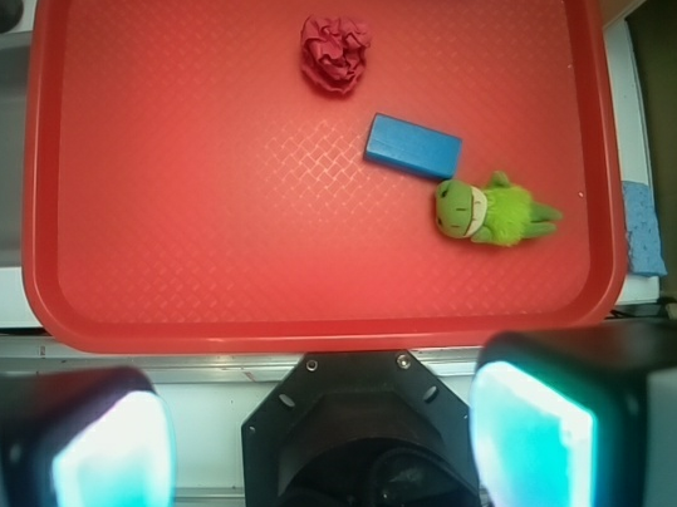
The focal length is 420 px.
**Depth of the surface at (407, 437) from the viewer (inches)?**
7.7 in

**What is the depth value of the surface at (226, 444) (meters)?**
0.281 m

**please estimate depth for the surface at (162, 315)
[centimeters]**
27.9 cm

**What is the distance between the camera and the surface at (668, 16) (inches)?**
10.6 in

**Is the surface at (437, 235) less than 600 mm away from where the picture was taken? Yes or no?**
Yes

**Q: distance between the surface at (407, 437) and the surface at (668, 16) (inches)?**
13.1 in

